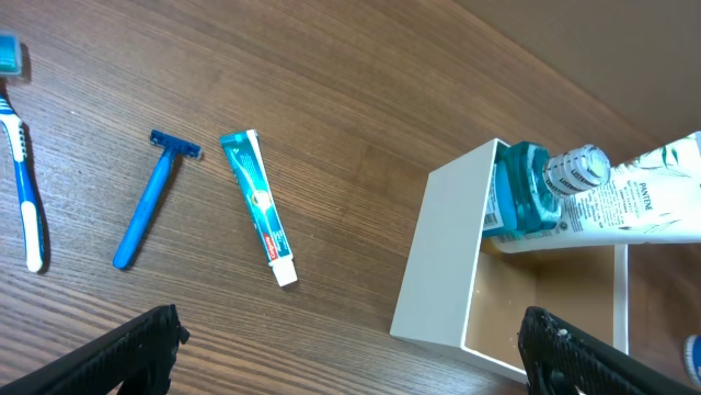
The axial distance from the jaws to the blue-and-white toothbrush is 6.2 inches.
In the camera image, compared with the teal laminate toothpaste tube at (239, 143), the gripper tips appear lower.
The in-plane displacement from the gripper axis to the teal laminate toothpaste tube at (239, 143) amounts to 4.0 inches to the left and 0.9 inches down.
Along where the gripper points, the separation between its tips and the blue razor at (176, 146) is 8.4 inches.
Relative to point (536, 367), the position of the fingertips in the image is higher.
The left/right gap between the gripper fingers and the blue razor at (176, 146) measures 5.7 inches to the left.
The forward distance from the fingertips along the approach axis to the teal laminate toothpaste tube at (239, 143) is 9.3 inches.
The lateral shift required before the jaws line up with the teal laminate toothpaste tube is 4.0 inches to the left.
